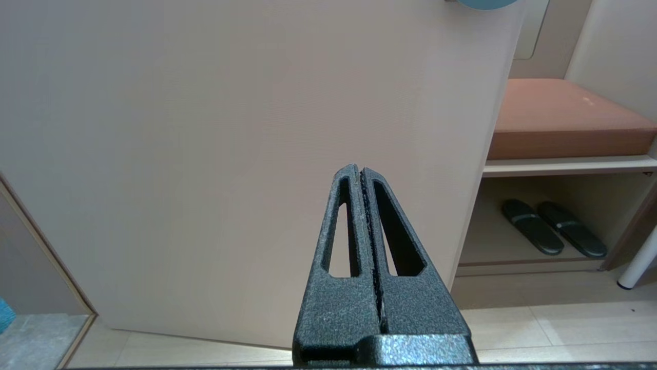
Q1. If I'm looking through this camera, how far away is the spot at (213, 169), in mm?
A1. about 583 mm

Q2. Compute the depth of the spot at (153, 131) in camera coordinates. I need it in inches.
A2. about 21.5 in

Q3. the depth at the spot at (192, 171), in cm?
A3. about 58.8 cm

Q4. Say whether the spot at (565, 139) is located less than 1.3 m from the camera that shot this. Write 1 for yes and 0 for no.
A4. 1

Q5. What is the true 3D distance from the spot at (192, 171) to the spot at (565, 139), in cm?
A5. about 93.4 cm

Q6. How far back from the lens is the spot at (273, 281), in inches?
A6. about 29.0 in

